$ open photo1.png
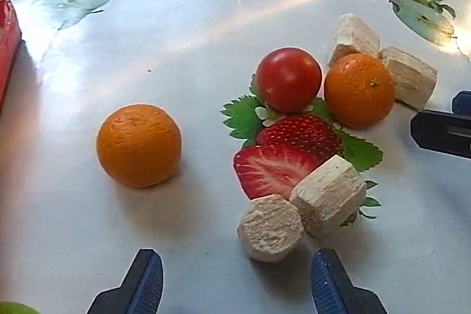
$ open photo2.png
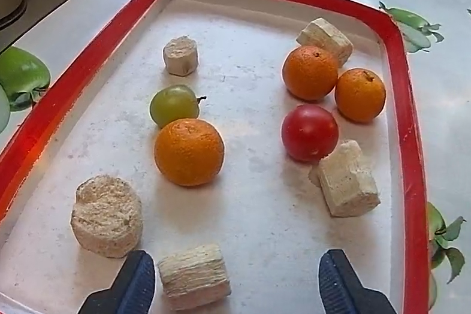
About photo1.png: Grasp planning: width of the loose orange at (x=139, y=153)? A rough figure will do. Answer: approx. 35 millimeters
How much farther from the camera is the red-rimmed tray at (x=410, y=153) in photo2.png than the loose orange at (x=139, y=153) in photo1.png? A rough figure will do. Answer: 59 millimeters
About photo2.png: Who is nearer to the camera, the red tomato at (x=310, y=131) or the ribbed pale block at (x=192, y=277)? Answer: the ribbed pale block
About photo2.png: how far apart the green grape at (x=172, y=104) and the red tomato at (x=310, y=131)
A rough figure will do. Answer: approx. 76 millimeters
